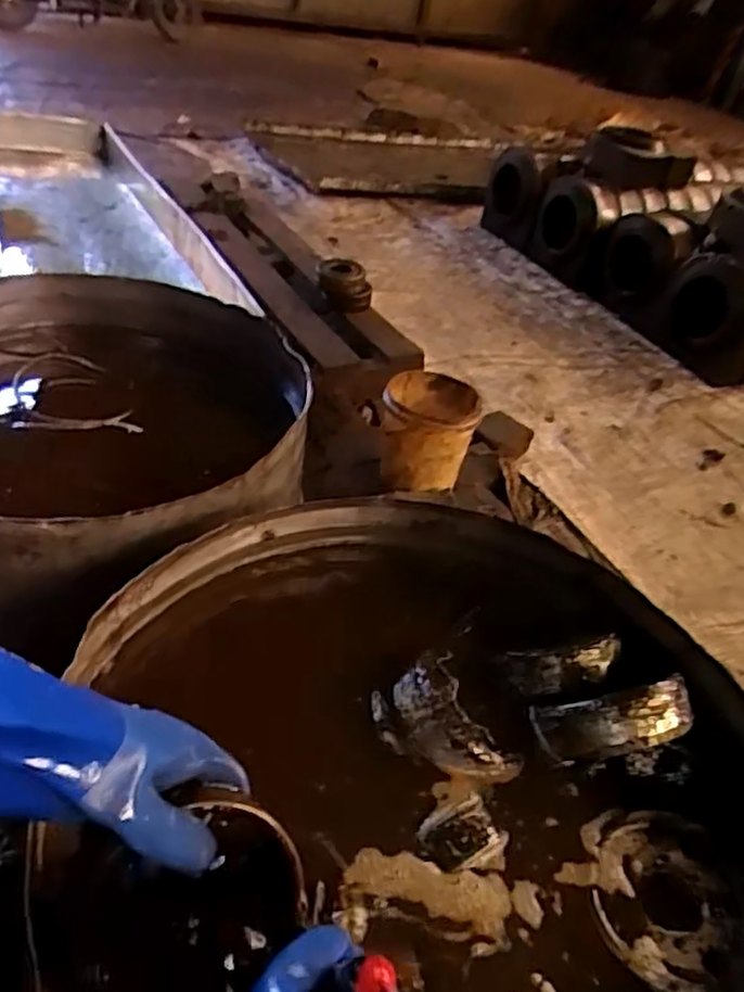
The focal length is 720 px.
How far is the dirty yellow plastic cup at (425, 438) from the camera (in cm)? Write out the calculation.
Edge pixels: (429, 371), (429, 492)
Real size ≈ 19.3 cm
Size in pixels = 492 − 371 = 121 px
Distance = focal length × real size ÷ size in pixels = 720 × 19.3 ÷ 121 = 114.8 cm
